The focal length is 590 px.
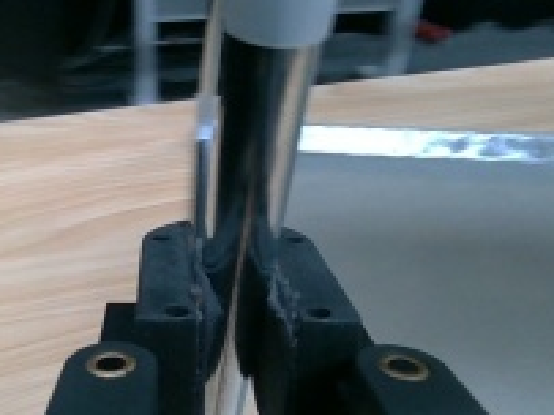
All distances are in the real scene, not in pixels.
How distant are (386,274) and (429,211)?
0.196 ft

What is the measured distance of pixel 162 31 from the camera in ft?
5.127

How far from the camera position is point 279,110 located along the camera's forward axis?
0.247ft

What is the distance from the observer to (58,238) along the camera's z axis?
10.91 inches

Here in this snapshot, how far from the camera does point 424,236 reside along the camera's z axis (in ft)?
1.029

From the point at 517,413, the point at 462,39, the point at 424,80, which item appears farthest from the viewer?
the point at 462,39

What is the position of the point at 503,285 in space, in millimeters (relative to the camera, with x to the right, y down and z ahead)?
(101, 36, 292)

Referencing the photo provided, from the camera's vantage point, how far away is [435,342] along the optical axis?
10.13 inches

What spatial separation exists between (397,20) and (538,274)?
1597mm

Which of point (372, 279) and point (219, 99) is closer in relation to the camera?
point (219, 99)

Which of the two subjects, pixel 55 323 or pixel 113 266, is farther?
pixel 113 266

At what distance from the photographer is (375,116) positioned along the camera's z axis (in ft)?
1.350

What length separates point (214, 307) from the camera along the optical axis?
0.287ft

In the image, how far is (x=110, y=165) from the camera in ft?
1.087

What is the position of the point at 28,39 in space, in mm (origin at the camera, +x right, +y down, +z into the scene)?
(-611, -417, 1398)

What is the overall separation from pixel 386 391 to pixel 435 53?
7.465 ft

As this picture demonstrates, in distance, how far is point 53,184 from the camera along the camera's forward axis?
311 mm

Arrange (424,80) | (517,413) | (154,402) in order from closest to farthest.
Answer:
(154,402) → (517,413) → (424,80)

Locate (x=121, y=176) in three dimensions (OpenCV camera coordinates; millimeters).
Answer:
(-87, -18, 324)

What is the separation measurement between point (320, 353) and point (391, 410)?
0.014 metres

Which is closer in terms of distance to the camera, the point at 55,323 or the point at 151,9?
the point at 55,323

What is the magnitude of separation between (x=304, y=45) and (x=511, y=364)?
0.719ft

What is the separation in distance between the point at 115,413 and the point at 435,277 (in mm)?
246
